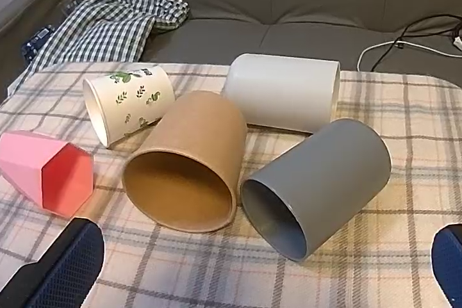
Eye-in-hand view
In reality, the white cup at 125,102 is 6 centimetres wide.
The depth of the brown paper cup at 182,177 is 34 centimetres.
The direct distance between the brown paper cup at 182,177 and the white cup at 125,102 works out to 9 centimetres.
